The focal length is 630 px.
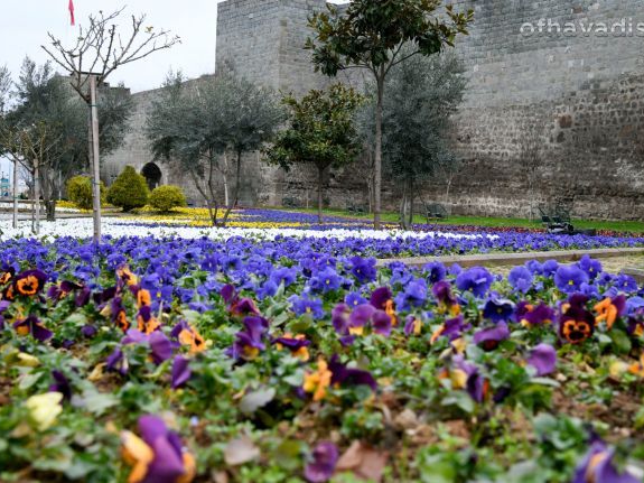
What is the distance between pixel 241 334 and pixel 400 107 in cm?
1253

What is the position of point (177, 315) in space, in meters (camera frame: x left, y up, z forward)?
(0.66, -0.34, 2.90)

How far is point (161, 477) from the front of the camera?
1135mm

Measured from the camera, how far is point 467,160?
2217 cm

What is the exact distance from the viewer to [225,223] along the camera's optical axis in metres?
14.1

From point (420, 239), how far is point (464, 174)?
1477 centimetres

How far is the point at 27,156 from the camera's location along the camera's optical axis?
1464 cm

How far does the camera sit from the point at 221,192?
92.5 ft

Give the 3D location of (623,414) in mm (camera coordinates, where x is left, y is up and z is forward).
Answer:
(-808, -462, 1686)

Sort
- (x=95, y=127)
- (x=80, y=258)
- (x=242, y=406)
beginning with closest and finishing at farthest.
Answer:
(x=242, y=406) < (x=80, y=258) < (x=95, y=127)

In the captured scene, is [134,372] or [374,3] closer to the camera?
[134,372]

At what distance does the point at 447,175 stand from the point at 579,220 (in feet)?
16.5

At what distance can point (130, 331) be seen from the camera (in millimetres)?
2058

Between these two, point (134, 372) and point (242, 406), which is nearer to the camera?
point (242, 406)

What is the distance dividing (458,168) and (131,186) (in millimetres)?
11698

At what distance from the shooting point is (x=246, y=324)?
2.01m

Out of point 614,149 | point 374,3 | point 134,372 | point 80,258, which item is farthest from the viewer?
point 614,149

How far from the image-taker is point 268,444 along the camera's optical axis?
1.45 meters

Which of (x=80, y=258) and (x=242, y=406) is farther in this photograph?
(x=80, y=258)

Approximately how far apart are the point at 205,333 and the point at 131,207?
22305mm

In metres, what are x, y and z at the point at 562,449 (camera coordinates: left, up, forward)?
(-0.51, -0.44, 1.32)

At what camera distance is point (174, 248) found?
5.34m

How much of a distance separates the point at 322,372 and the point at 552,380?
665 millimetres
